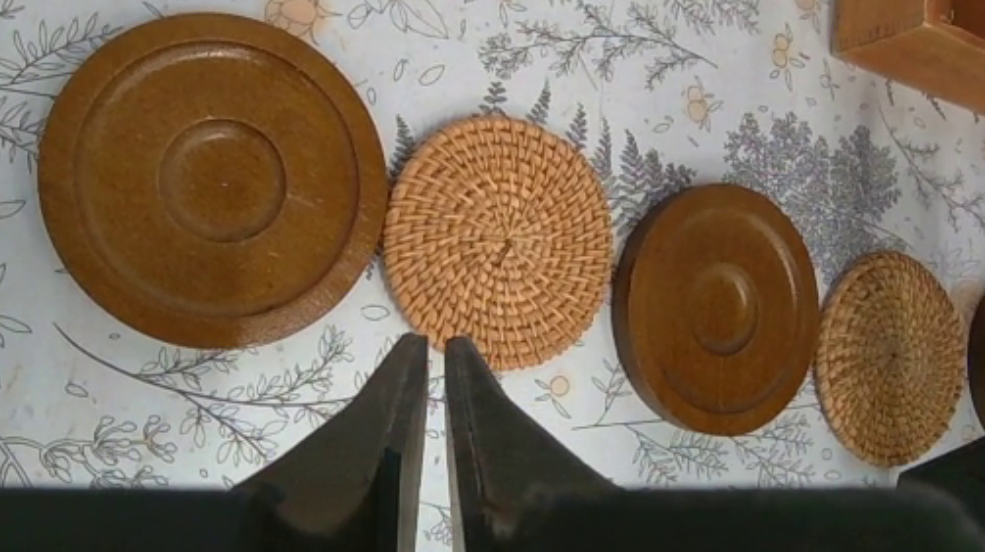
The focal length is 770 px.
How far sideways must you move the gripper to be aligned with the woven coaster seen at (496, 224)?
2.1 cm to the right, approximately.
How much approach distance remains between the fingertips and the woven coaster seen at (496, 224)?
Approx. 11.3 cm.
